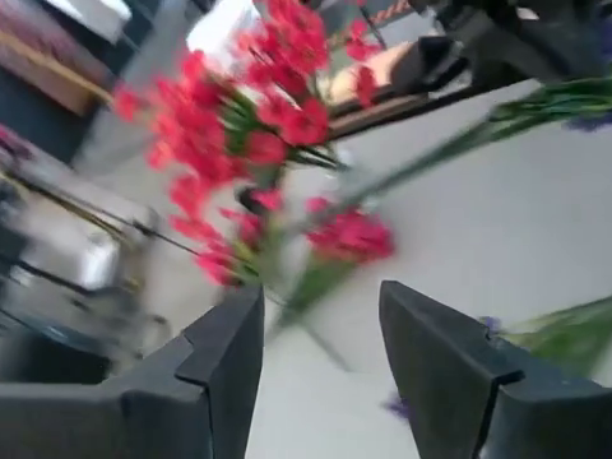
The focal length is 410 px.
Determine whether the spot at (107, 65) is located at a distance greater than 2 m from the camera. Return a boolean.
true
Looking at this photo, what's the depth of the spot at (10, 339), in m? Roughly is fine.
2.2 m
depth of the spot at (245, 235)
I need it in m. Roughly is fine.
0.7 m
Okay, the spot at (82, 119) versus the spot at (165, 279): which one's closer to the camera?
the spot at (165, 279)
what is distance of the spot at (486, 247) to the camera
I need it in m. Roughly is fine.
0.4 m
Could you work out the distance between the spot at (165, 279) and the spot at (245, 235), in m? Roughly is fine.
2.1 m
